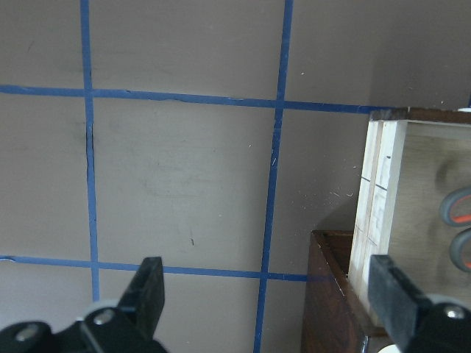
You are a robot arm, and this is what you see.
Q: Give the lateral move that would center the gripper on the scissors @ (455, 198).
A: 18.9 cm to the right.
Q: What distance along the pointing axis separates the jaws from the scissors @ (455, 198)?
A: Roughly 17.4 cm ahead of the tips.
